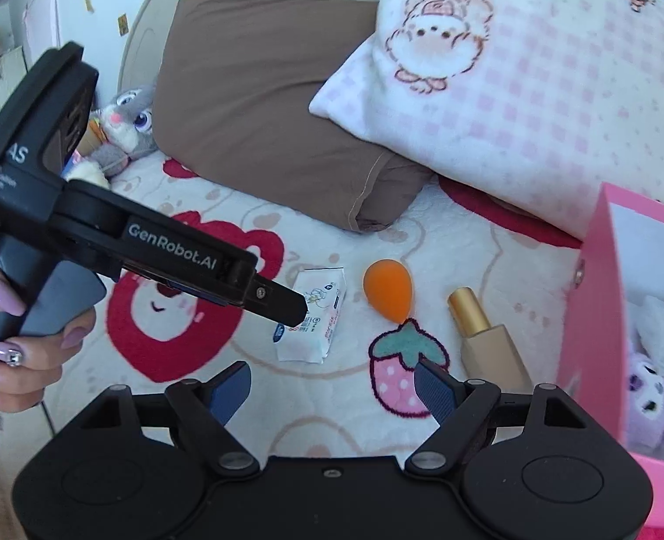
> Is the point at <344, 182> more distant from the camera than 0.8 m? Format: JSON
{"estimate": false}
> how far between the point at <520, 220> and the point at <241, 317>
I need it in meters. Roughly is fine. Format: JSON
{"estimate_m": 0.30}
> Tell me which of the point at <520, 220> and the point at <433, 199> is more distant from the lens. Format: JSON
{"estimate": "point at <433, 199>"}
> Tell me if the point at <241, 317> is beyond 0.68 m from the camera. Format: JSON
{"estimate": false}
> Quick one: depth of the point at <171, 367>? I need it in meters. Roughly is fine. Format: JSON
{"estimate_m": 0.26}
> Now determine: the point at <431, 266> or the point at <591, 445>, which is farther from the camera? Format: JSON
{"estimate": "point at <431, 266>"}
